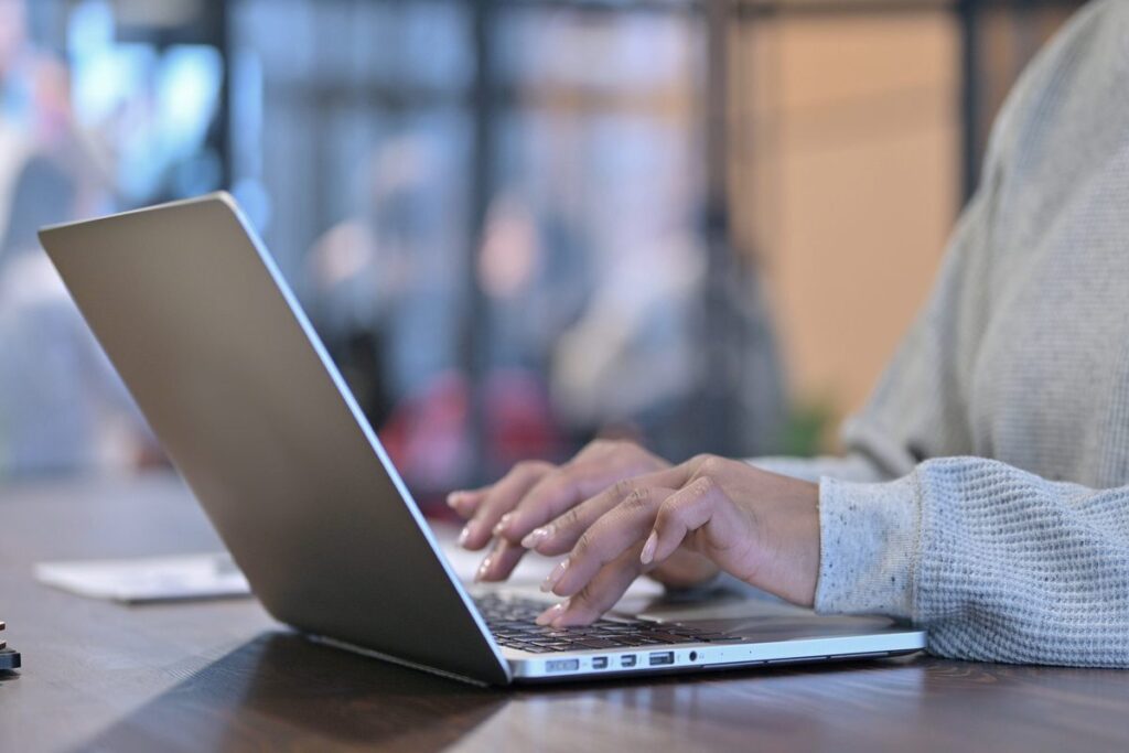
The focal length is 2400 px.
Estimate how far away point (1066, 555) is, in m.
1.022
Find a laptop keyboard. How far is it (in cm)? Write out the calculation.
Pixel: (584, 637)
Endpoints: (483, 619), (739, 639)
Size in the image = √((739 − 483)² + (639 − 619)²) = 257 px
True size ≈ 10.7 cm
Distance from the camera = focal length × true size ÷ size in the image = 2400 × 10.7 ÷ 257 = 99.9 cm
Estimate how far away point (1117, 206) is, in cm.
123.7
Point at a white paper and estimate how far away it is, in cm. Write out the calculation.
Pixel: (148, 577)
Endpoints: (35, 574), (245, 579)
Size in the image = √((245 − 35)² + (579 − 574)²) = 210 px
True size ≈ 11.6 cm
Distance from the camera = focal length × true size ÷ size in the image = 2400 × 11.6 ÷ 210 = 132.6 cm
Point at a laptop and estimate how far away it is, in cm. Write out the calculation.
Pixel: (344, 477)
Endpoints: (40, 234), (893, 654)
Size in the image = √((893 − 40)² + (654 − 234)²) = 951 px
True size ≈ 38.6 cm
Distance from the camera = focal length × true size ÷ size in the image = 2400 × 38.6 ÷ 951 = 97.4 cm
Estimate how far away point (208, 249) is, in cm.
92.3
